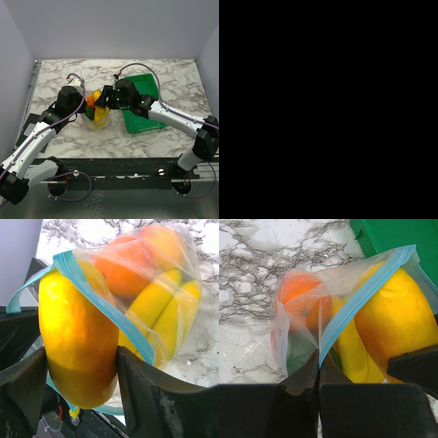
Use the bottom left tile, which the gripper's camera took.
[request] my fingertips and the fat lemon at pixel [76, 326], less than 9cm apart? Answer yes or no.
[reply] Yes
